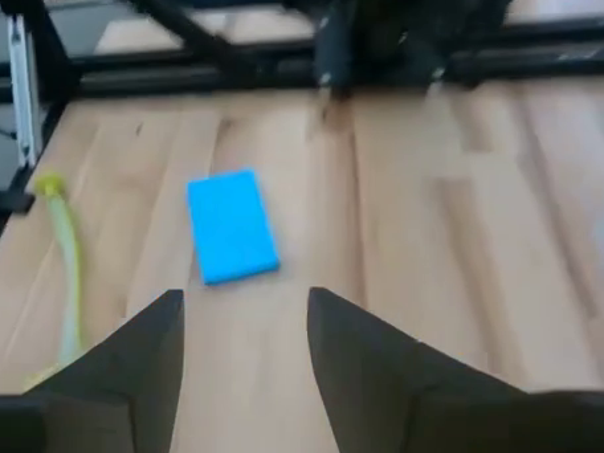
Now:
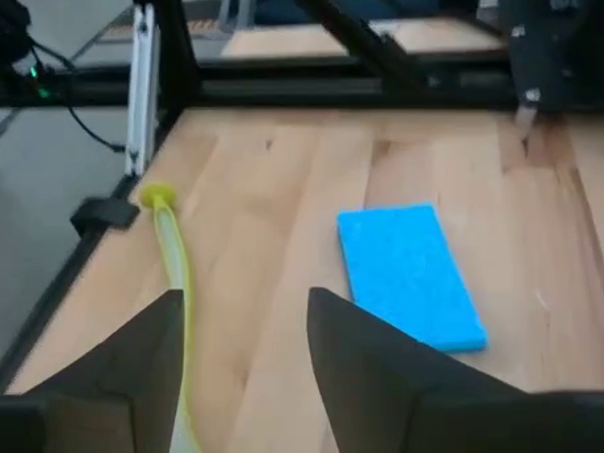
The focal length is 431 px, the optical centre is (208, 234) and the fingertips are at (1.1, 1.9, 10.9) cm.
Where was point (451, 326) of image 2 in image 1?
[256, 256]
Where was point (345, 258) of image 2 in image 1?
[191, 217]
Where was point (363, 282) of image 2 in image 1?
[202, 233]
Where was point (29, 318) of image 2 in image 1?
out of view
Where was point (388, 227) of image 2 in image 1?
[223, 190]
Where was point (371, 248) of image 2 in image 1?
[210, 207]
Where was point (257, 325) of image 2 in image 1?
[131, 275]
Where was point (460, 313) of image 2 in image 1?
[263, 246]
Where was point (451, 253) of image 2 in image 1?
[262, 205]
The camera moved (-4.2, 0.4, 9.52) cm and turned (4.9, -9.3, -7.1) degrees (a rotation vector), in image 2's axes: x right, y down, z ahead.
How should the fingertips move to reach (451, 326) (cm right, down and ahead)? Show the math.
In image 1: (256, 256)
Lens distortion: small
Corrected for the turn = (256, 256) rotated by (-4.9, 9.3, 7.1) degrees = (324, 305)
Disparity in x = 324 - 451 = -127 px
Pixels from centre = 324 - 208 = 116 px
Depth = (focal length × move right - pixels from centre × move ahead) / disparity = (431 × (-4.2) - 116 × 9.52) / (-127) = (-1810.2 - 1104.32) / (-127) = -2914.52 / (-127) = 22.9 cm
Right of the camera ≈ 13.1 cm
Down from the camera ≈ 5.0 cm
Offset = (right, down, depth) - fingertips = (13.1, 5.0, 22.9) - (1.1, 1.9, 10.9) = (12.0, 3.1, 12.0) cm
Between the fingers? no
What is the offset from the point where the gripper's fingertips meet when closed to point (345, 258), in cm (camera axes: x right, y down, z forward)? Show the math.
In image 1: (191, 217)
Lens distortion: small
Corrected for the turn = (191, 217) rotated by (-4.9, 9.3, 7.1) degrees = (261, 256)
Disparity in x = 261 - 345 = -84 px
Pixels from centre = 261 - 208 = 53 px
Depth = (focal length × move right - pixels from centre × move ahead) / disparity = (431 × (-4.2) - 53 × 9.52) / (-84) = (-1810.2 - 504.56) / (-84) = -2314.76 / (-84) = 27.6 cm
Right of the camera = (x - centre x) × depth / focal length = (345 - 208) × 27.6 / 431 = 8.8 cm
Down from the camera = (y - centre y) × depth / focal length = (258 - 234) × 27.6 / 431 = 1.5 cm
Offset = (right, down, depth) - fingertips = (8.8, 1.5, 27.6) - (1.1, 1.9, 10.9) = (7.7, -0.4, 16.7) cm
Between the fingers? no
